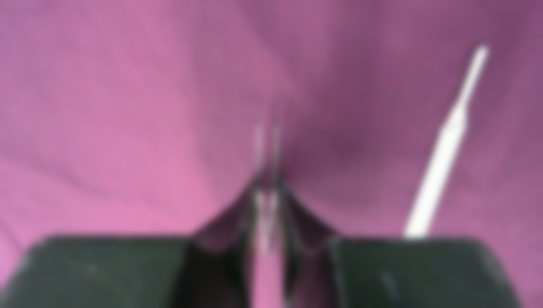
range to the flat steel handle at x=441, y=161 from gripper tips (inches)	3
